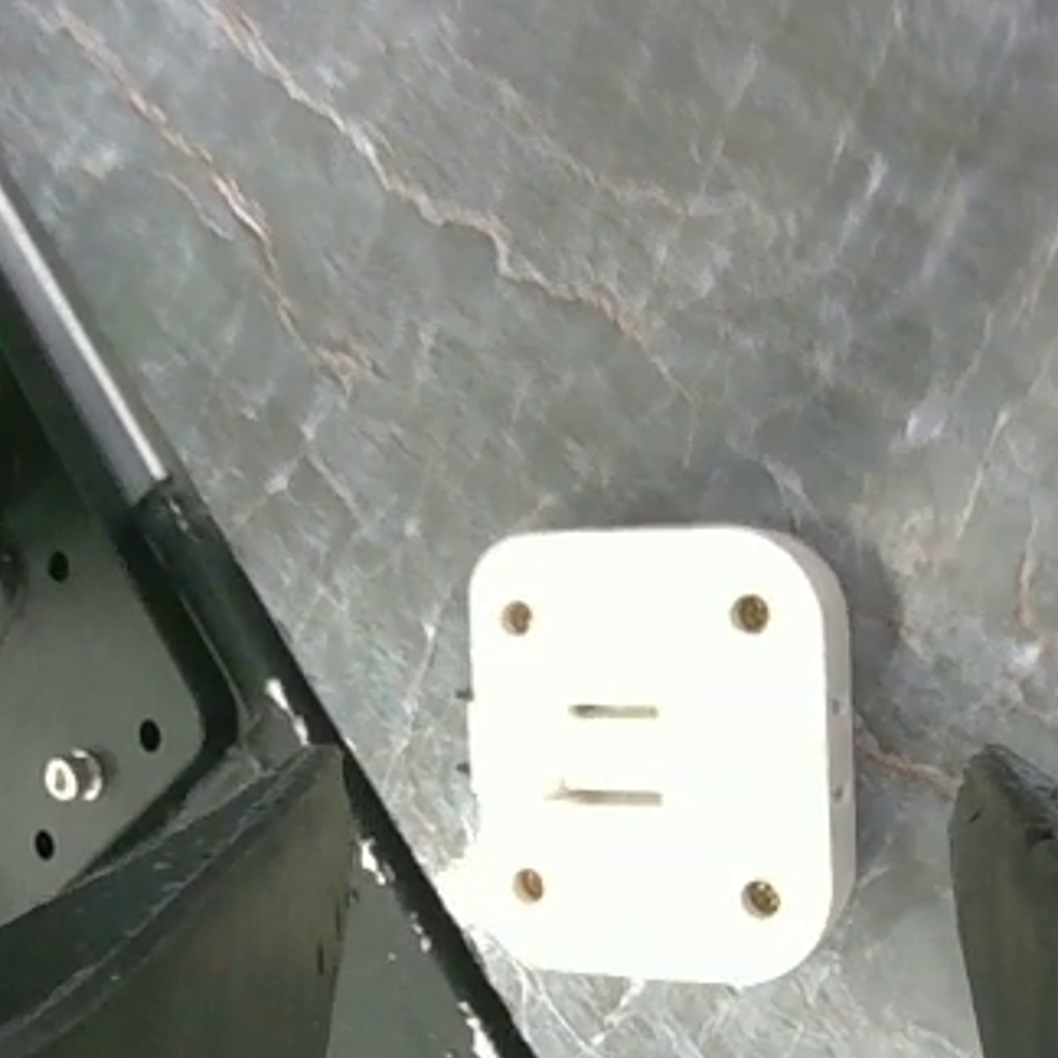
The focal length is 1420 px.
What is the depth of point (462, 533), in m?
0.239
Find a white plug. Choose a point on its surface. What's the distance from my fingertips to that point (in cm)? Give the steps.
Where the fingertips would meet: at (650, 774), depth: about 15.0 cm
White plug: at (657, 635), depth: about 20.0 cm
Ahead = object depth - fingertip depth = 20.0 - 15.0 = 5.0 cm
Right of the fingertips: about 0.1 cm
Down from the fingertips: about -1.4 cm
Total distance = sqrt(ahead^2 + right^2 + down^2) = sqrt(5.0^2 + 0.1^2 + (-1.4)^2) = 5.2 cm
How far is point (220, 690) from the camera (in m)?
0.262
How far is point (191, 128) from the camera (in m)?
0.264
